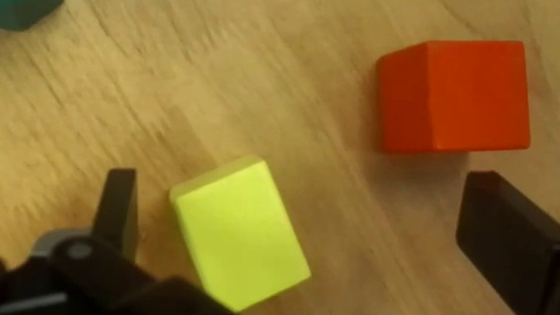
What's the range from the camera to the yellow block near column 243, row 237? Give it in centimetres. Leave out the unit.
16.0
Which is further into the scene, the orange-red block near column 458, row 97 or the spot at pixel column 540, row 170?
spot at pixel column 540, row 170
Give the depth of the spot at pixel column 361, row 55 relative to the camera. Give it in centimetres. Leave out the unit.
20.5
